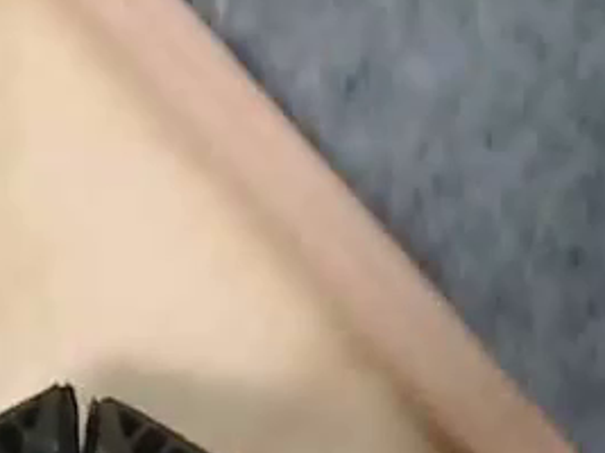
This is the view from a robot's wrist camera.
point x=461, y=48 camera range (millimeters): 147
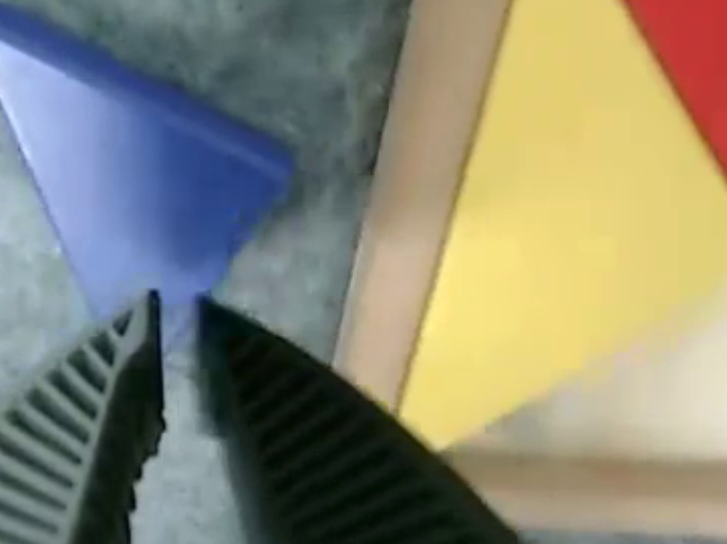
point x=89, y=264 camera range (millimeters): 131
